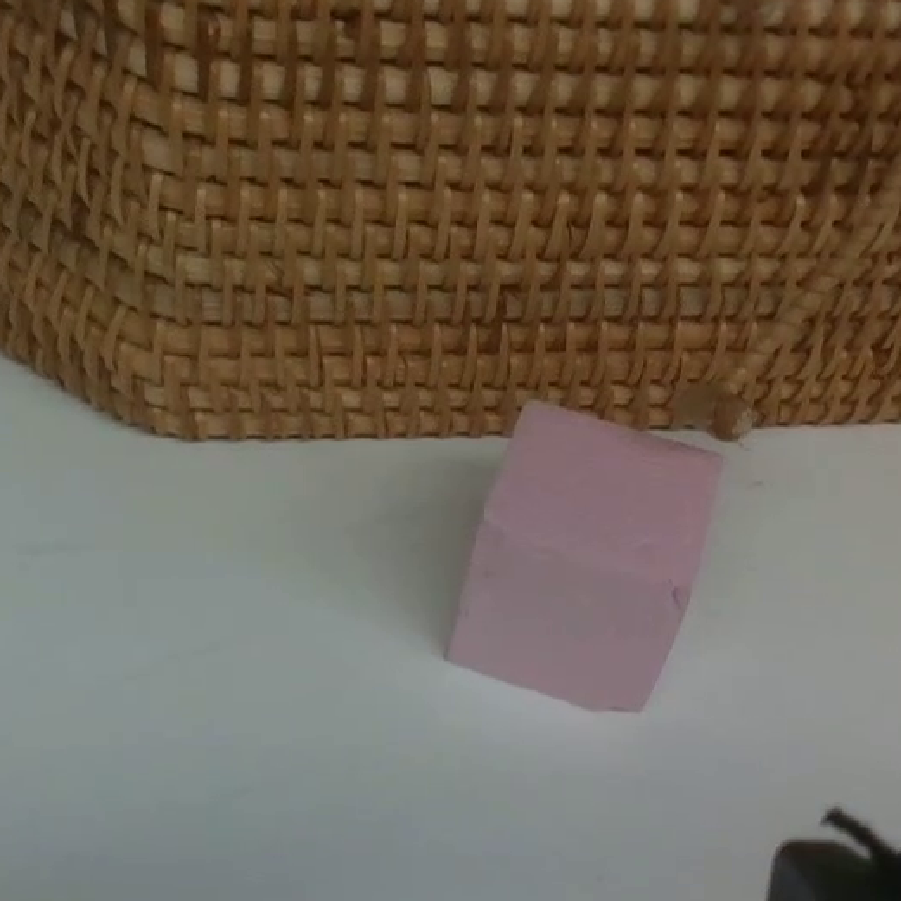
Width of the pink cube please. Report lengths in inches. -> 1.3
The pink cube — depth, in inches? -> 10.0
